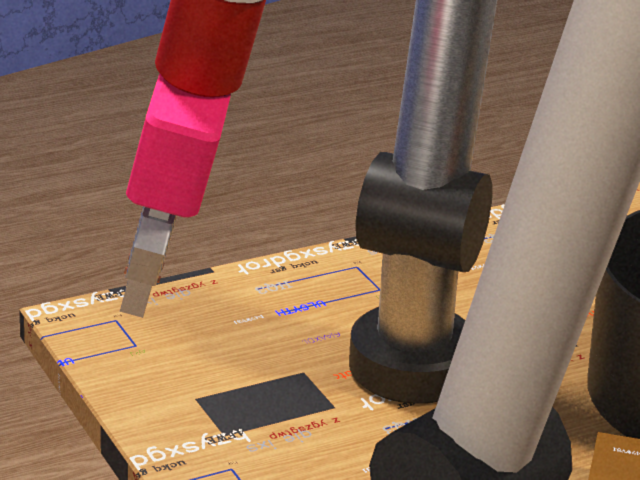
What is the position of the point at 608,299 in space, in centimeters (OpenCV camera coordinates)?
(21.0, 4.3, 142.4)

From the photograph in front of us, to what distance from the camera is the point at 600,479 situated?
4.399ft

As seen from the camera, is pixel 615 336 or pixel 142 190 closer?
pixel 142 190

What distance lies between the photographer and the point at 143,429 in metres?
1.423

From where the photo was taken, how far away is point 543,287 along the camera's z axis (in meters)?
0.997

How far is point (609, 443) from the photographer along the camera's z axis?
1379 mm

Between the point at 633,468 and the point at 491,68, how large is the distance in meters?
2.564

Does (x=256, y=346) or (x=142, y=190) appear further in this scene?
(x=256, y=346)

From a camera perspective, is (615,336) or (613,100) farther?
(615,336)

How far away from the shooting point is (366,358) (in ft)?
4.801

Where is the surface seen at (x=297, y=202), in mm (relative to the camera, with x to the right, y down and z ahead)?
(-38, -64, 3345)

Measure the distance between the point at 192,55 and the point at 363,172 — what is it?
2.287 metres

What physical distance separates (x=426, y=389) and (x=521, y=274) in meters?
0.469

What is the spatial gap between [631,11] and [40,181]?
255.2 centimetres

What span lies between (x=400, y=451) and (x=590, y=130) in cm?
24.6

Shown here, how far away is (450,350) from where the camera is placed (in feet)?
4.819

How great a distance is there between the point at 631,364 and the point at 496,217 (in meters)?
0.340

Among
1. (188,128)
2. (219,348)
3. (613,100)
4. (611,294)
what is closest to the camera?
(613,100)

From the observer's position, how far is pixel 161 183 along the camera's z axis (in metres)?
1.175

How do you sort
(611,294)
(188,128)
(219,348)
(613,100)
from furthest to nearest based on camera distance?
(219,348), (611,294), (188,128), (613,100)

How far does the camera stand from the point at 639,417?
1424 millimetres

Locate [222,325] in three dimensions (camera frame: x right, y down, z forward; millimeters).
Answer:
(-77, 68, 1551)

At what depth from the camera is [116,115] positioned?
11.838 feet
